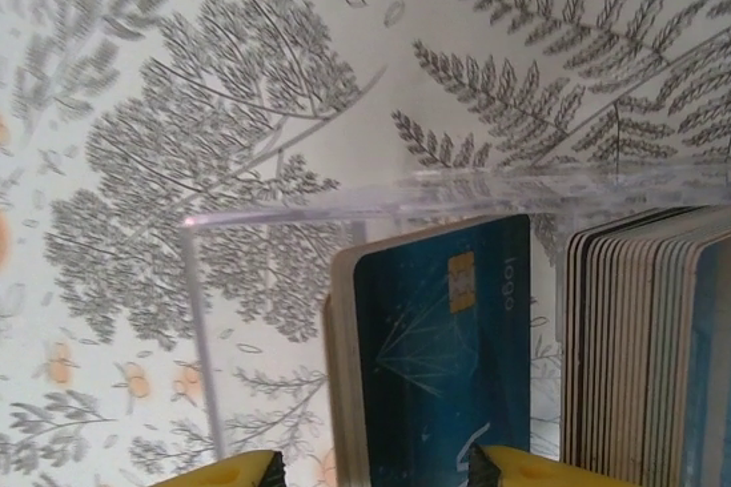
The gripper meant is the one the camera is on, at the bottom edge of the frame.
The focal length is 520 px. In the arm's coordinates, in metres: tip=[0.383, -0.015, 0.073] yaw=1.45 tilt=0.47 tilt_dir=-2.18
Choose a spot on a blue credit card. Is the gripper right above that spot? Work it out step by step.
Blue credit card: at (464, 330)
Spot straight below the gripper: (378, 471)
Gap right in the image: about 0.009 m
Gap up in the image: about 0.019 m
Image right, in the arm's axes = (cos(yaw), sin(yaw)) = (cos(1.45), sin(1.45)) = (0.121, 0.993)
Image up, in the arm's axes = (-sin(yaw), cos(yaw)) = (-0.993, 0.121)
Move = gap right * image right + gap up * image up = 0.009 * (0.121, 0.993) + 0.019 * (-0.993, 0.121) = (-0.018, 0.011) m
Goal = tip + move = (0.383, -0.015) + (-0.018, 0.011) = (0.365, -0.004) m
Length of the move = sqrt((-0.018)^2 + 0.011^2) = 0.021 m
Lined up (within 0.02 m)? 0.021 >= 0.02, so no
